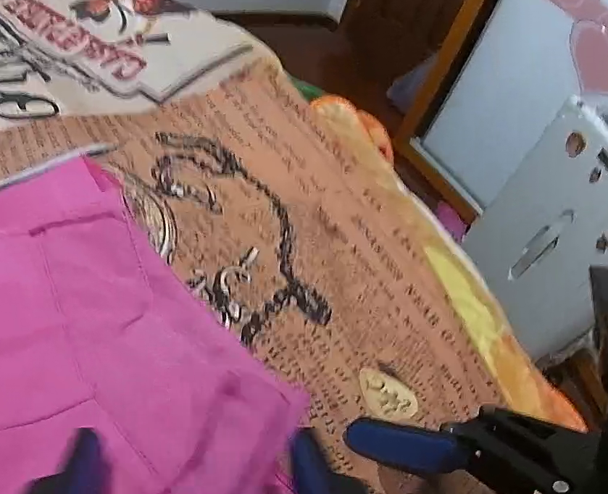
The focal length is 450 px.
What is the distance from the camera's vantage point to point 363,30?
2143 millimetres

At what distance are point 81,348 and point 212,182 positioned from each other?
19.5cm

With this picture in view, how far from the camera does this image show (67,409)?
0.455 ft

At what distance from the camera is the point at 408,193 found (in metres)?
0.438

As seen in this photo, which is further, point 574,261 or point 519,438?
point 574,261

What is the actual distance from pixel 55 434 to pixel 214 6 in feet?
6.665

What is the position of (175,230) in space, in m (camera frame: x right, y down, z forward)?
(-0.080, -0.011, 0.275)

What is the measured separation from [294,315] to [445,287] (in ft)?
0.540

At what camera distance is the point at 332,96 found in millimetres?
462

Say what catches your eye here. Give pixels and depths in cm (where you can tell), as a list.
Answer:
- newspaper-print blanket (340,237): 34.7 cm
- white boxy appliance (577,222)
- pink cotton pants (50,324): 16.7 cm

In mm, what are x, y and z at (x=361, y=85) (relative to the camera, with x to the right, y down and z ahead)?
(285, -721, 1906)

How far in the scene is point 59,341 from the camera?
16.2 cm

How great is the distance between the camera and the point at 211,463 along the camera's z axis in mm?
140

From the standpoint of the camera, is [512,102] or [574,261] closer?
[574,261]

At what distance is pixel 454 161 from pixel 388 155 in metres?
0.984

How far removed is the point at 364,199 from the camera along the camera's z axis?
1.257 ft

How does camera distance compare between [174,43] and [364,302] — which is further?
[174,43]

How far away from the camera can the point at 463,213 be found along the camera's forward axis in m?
1.398
